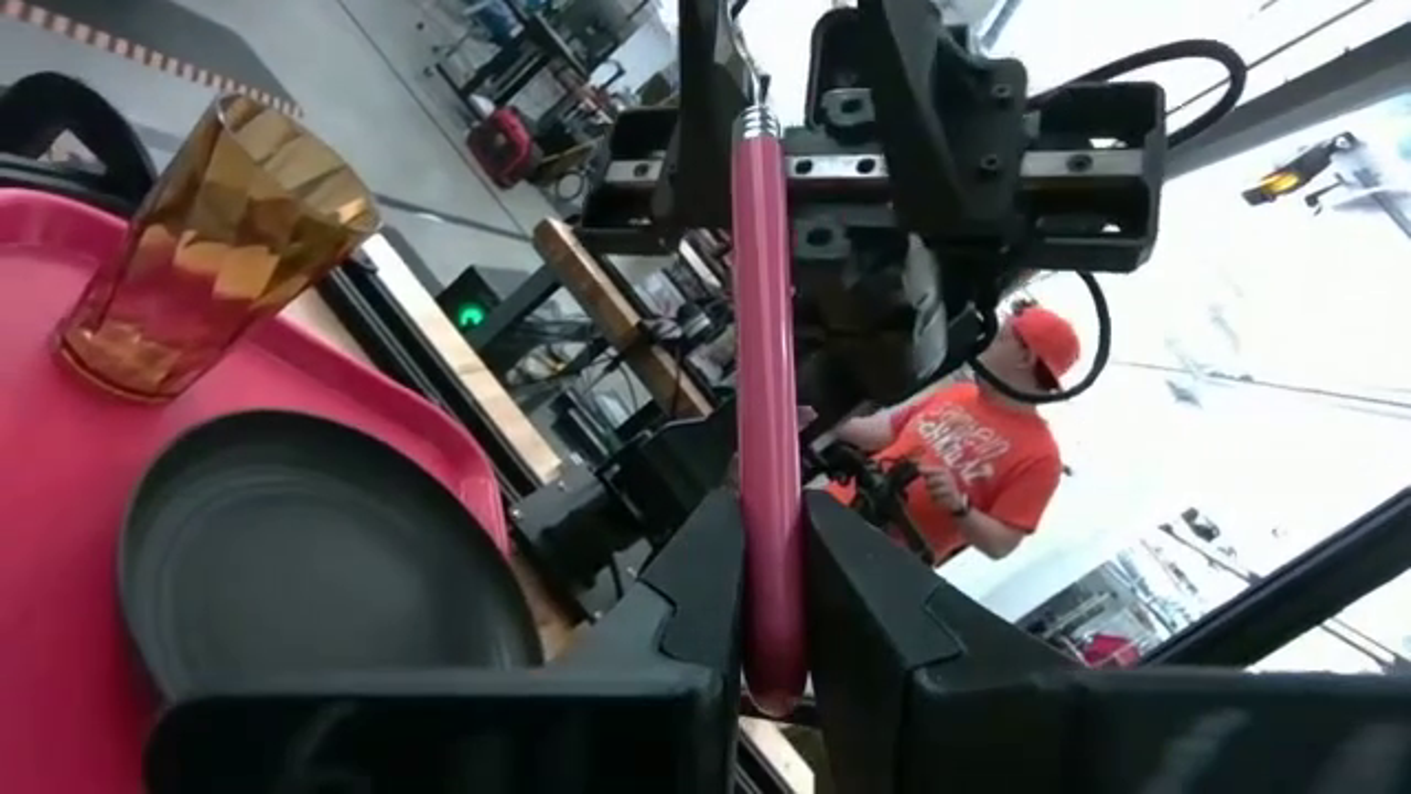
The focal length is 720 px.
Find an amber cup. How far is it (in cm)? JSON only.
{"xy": [210, 245], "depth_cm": 33.8}
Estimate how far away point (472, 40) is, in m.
5.649
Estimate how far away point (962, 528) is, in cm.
181.2
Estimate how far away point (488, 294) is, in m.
2.199
